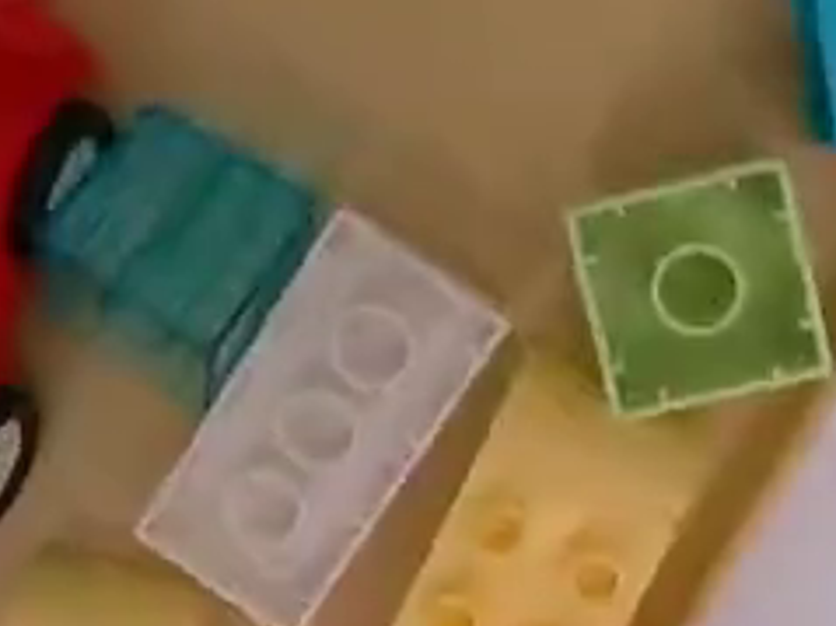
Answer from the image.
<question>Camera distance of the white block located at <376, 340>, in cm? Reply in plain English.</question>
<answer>In this image, the depth of the white block located at <376, 340> is roughly 21.6 centimeters.</answer>
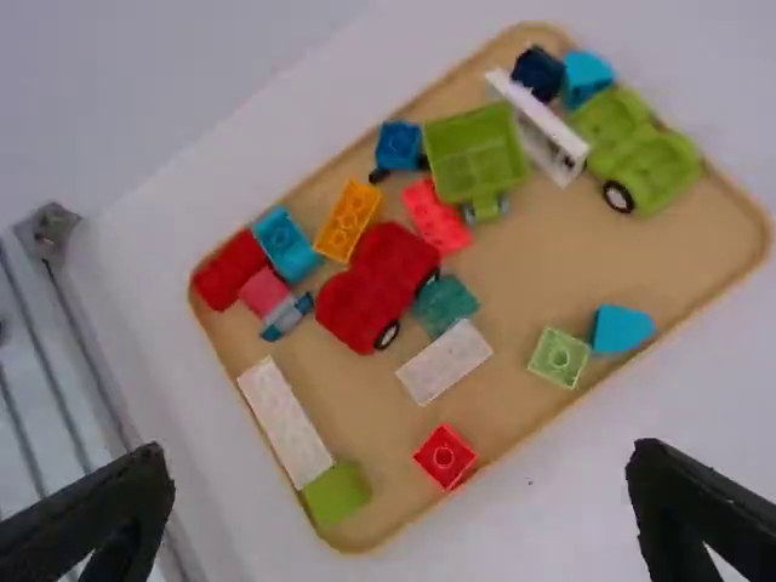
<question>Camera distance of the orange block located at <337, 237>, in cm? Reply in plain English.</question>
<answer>In this image, the depth of the orange block located at <337, 237> is roughly 36.8 centimeters.</answer>
